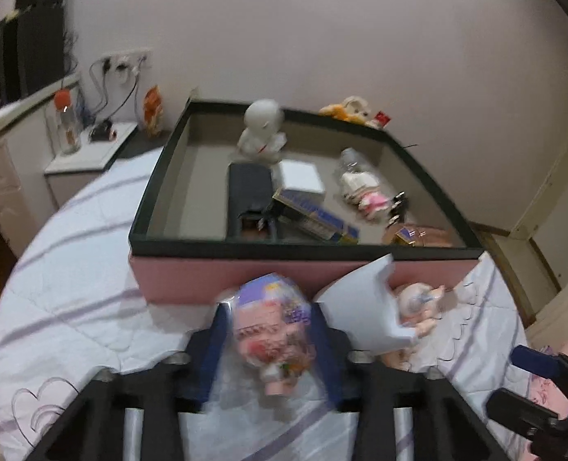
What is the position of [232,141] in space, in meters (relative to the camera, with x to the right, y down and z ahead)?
(-0.065, -0.115, 0.306)

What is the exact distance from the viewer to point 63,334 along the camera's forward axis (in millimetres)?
103

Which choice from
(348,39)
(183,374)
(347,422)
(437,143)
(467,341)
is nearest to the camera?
(183,374)

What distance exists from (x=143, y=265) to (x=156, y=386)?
76 mm

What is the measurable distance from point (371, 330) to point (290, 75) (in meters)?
1.078

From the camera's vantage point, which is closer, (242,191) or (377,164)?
(242,191)

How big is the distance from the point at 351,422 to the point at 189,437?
94 mm

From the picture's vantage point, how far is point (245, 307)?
11.6 cm

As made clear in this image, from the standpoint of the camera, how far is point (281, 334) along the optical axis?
106mm

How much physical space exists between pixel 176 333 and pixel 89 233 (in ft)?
0.389

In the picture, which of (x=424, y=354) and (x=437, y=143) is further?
(x=437, y=143)

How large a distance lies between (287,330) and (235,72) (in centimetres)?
106.5

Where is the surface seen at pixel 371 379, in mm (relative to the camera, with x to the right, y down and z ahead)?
(28, 46, 66)

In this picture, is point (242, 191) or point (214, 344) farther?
point (242, 191)

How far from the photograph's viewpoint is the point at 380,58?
0.888m

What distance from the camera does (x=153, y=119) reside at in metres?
0.851

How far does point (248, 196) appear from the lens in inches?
8.50

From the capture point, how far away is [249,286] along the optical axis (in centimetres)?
12.7

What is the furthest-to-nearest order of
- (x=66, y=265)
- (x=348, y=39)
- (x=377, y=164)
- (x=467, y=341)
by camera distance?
(x=348, y=39)
(x=377, y=164)
(x=467, y=341)
(x=66, y=265)

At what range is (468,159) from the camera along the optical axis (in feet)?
4.344

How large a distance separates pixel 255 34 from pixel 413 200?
0.932 m

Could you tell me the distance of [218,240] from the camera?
0.397 ft

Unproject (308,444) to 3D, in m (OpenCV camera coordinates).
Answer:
(0.016, 0.118, 0.102)
